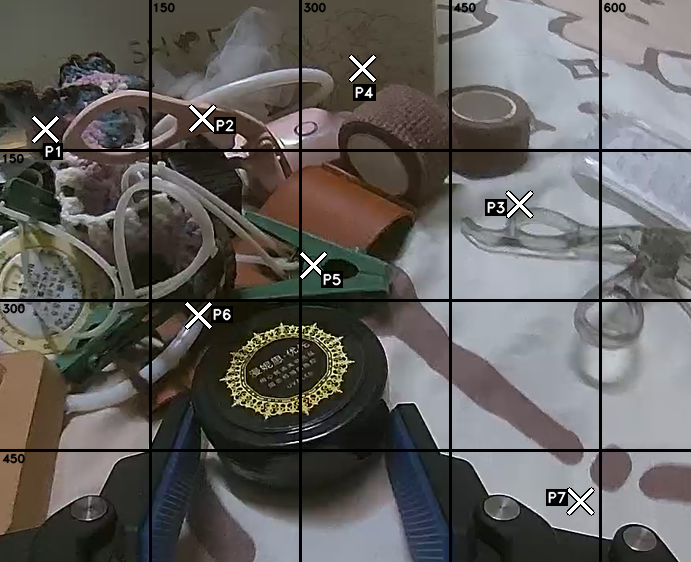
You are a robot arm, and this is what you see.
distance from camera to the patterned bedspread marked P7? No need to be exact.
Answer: I'd say 4 inches.
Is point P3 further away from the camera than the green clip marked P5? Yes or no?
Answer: yes
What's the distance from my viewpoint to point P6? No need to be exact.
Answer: I'd say 6 inches.
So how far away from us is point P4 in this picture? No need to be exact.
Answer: It's about 8 inches away.
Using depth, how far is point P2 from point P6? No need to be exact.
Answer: roughly 3 inches
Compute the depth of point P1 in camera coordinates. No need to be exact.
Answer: Roughly 6 inches from the viewpoint.
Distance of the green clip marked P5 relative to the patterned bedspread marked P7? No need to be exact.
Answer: Best guess: 4 inches.
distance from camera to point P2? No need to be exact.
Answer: That's 6 inches.
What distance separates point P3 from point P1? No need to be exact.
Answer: I'd say 7 inches.
